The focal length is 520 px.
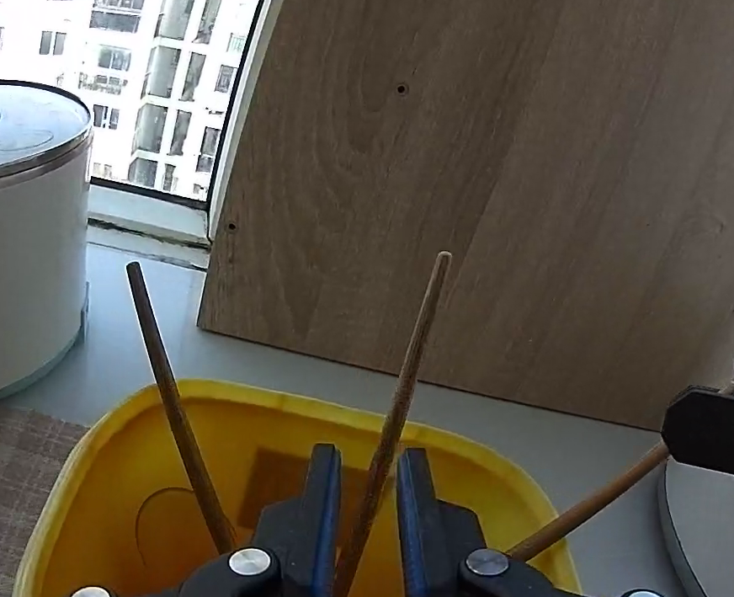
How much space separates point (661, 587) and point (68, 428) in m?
0.43

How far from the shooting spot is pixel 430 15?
0.971ft

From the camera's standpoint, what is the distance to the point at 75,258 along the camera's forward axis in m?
0.28

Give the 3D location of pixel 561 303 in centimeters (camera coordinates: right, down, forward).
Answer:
(15.6, 0.3, 39.7)

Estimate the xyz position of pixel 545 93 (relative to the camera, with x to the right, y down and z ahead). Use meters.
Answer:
(0.121, -0.142, 0.323)

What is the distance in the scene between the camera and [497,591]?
6.9cm

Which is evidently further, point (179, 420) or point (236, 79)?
point (236, 79)

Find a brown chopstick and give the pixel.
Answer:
(401, 388)

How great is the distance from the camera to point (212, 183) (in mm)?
461

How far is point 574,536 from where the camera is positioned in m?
0.33

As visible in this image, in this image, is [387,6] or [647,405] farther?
[647,405]

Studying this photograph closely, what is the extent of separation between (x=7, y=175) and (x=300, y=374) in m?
0.25

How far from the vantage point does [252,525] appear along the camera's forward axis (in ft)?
0.60

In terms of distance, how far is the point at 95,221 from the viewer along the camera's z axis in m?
0.43

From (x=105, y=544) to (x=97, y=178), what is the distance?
0.41 m

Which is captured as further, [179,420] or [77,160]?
[77,160]

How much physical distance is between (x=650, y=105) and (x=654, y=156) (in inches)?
1.59

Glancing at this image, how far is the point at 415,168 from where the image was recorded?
1.117 feet

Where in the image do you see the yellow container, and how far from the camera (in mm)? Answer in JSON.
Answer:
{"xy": [111, 472], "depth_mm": 126}
